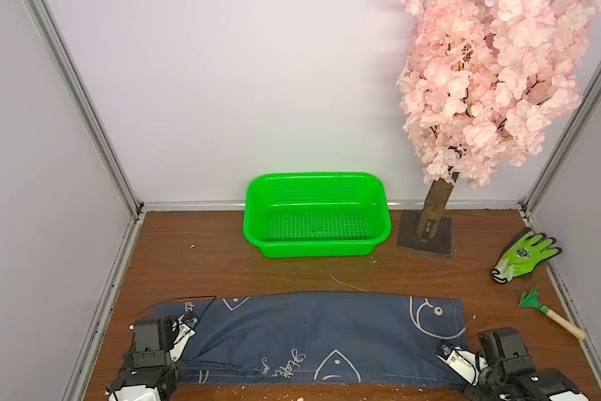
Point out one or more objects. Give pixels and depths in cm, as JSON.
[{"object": "green work glove", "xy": [532, 249], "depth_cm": 110.9}, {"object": "green plastic basket", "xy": [296, 214], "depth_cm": 121.1}, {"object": "pink artificial blossom tree", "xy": [497, 43], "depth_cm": 66.1}]
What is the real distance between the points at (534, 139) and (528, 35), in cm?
19.2
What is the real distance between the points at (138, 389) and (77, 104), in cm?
71.5
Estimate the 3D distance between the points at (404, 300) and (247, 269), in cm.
40.7
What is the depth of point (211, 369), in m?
0.90
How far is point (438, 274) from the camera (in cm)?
107.8
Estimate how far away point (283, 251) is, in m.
1.14
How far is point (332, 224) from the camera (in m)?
1.18
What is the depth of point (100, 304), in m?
1.09
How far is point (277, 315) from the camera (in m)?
0.99
